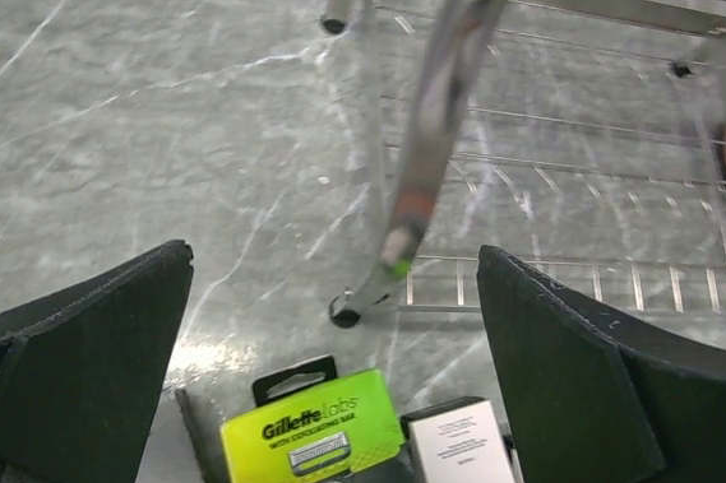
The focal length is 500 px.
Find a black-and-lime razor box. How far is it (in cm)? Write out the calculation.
Location: (333, 428)
Opposite edges: (228, 469), (393, 409)
Size in the image = sqrt((393 - 228)^2 + (469 - 409)^2) = 176 px
Physical size: about 9.7 cm
Depth = focal length * physical size / size in the image = 500 * 9.7 / 176 = 27.6 cm
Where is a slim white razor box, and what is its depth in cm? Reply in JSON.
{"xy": [458, 450], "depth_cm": 31.1}
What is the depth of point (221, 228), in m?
0.368
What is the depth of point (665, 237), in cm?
45.1
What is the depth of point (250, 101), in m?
0.415
